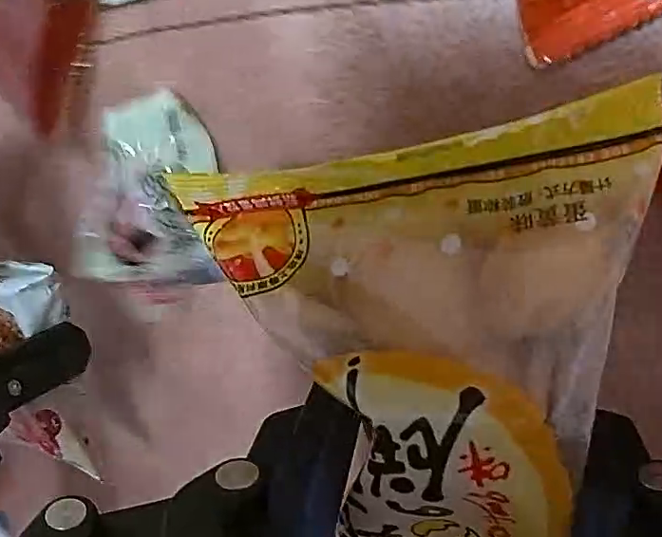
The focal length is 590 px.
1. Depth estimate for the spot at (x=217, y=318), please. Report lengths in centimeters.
~19.9 cm
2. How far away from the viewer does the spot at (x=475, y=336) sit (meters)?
~0.083 m
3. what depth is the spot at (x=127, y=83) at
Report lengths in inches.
~7.5 in
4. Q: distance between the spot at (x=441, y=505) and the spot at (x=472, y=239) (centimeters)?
~4.3 cm
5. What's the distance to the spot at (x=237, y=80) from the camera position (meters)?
~0.166 m
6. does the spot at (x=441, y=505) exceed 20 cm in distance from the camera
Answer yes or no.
no
